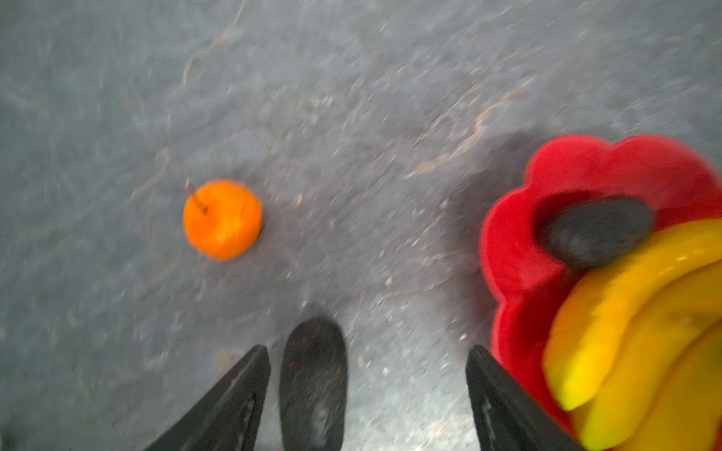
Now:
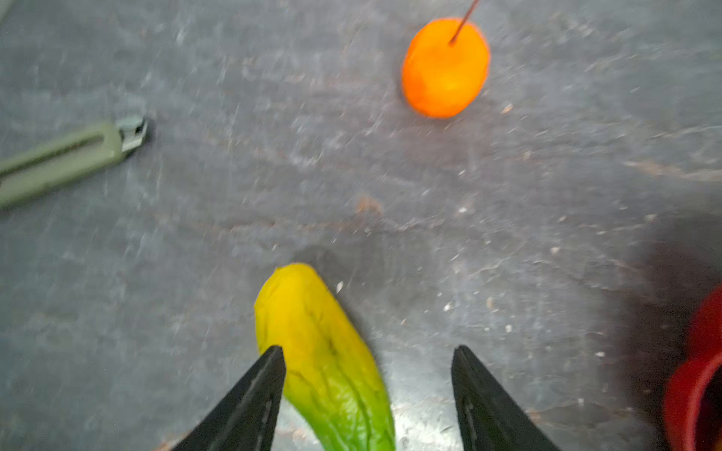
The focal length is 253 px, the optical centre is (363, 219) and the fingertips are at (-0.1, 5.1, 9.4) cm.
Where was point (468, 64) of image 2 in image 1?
[224, 219]
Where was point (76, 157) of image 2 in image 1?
out of view
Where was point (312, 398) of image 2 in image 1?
out of view
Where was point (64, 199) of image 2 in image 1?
out of view
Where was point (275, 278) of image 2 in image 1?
out of view
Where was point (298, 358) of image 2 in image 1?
out of view
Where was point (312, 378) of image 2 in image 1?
out of view
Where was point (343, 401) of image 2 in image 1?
out of view
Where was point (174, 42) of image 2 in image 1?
out of view
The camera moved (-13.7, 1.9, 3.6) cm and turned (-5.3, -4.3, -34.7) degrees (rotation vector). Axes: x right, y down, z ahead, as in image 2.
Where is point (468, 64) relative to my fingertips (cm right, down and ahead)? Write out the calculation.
Match in image 1: (224, 219)
Lens distortion: small
With the camera's turn undone = (224, 219) rotated by (5.3, 4.3, 34.7) degrees = (275, 125)
Disparity in x = 275 - 468 = -193 px
Pixels from centre = 275 - 363 = -88 px
Depth = (focal length * move right - pixels from centre * move ahead) / disparity = (253 * (-13.7) - (-88) * 3.6) / (-193) = (-3466.1 - (-316.8)) / (-193) = -3149.3 / (-193) = 16.3 cm
Right of the camera ~ 6.7 cm
Down from the camera ~ -9.4 cm
Offset = (right, down, depth) - fingertips = (6.7, -9.4, 16.3) - (-0.1, 5.1, 9.4) = (6.8, -14.5, 6.9) cm
If I closed now, would that point be between the fingertips? no
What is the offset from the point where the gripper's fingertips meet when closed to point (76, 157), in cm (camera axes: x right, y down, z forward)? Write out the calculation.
Match in image 1: out of view, so can't triangulate
Depth by eye ~ 17.0 cm
Right of the camera ~ -19.4 cm
Down from the camera ~ -3.9 cm
Offset = (right, down, depth) - fingertips = (-19.4, -3.9, 17.0) - (-0.1, 5.1, 9.4) = (-19.3, -9.0, 7.6) cm
If I closed now, would that point be between the fingertips? no
